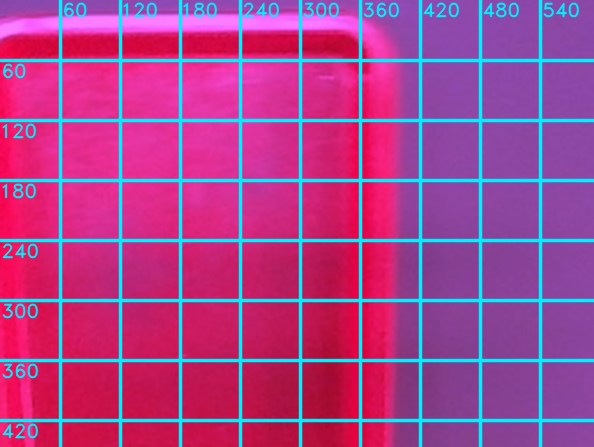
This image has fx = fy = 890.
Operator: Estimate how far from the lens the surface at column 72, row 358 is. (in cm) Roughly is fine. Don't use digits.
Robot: fifty-nine centimetres
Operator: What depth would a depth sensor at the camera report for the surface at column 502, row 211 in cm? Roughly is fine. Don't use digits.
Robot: sixty centimetres
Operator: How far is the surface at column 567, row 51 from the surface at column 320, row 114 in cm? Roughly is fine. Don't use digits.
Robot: sixteen centimetres
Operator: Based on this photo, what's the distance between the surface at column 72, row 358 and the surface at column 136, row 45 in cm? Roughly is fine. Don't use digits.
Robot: twenty-one centimetres
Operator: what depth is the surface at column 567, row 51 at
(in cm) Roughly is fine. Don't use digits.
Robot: fifty-nine centimetres
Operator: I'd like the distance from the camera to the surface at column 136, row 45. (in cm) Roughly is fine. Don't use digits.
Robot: fifty-five centimetres
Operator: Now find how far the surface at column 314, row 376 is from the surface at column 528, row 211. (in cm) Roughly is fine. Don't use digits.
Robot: eighteen centimetres
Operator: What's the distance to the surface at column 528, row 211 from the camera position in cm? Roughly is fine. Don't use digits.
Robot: sixty centimetres
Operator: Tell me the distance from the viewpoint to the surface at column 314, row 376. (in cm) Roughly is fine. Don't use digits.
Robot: sixty centimetres
